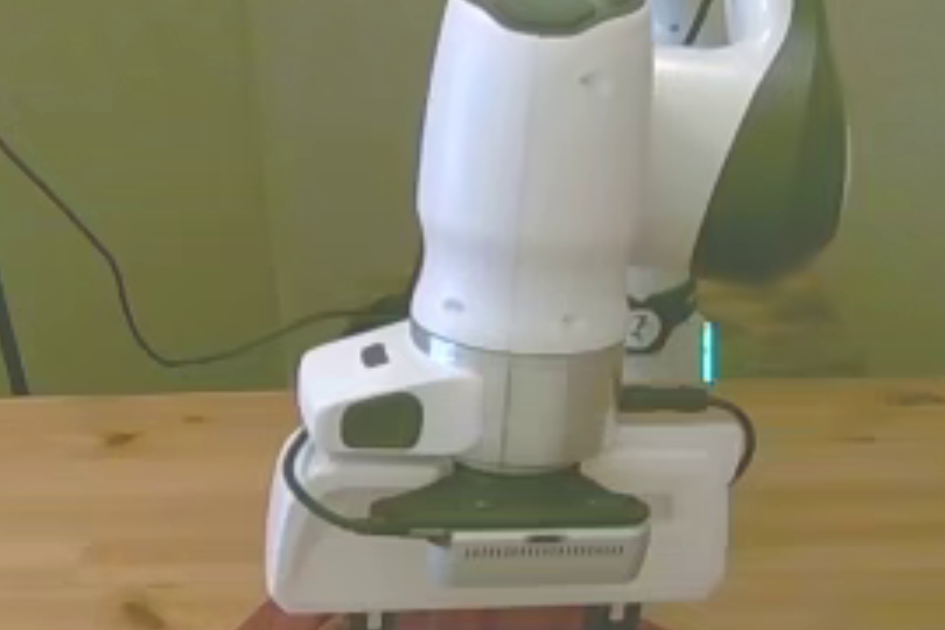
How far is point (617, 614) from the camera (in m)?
0.611
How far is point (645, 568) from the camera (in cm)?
59.4
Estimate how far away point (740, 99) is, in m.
0.556
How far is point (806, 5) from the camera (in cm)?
58.8
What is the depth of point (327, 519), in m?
0.561
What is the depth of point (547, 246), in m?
0.496
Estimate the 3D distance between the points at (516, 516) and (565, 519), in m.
0.021
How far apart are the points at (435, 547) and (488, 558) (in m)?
0.024
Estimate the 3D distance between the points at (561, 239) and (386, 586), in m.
0.170
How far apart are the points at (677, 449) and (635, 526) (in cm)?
3.8
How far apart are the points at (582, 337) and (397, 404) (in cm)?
7.5
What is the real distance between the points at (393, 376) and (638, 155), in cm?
12.4
